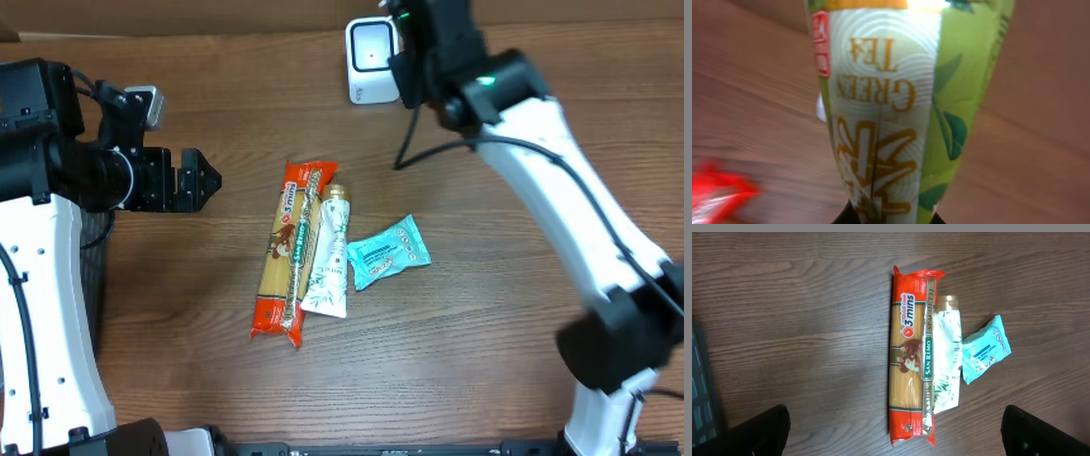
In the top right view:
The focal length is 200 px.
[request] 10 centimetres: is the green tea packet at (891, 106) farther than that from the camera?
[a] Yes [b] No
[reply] b
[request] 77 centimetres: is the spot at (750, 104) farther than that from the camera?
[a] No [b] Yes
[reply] a
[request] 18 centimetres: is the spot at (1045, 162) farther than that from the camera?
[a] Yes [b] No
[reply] a
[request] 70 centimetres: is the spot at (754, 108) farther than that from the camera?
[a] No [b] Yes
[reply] a
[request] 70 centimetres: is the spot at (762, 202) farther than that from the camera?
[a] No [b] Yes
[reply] a
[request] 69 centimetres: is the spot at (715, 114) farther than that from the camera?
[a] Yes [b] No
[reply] b
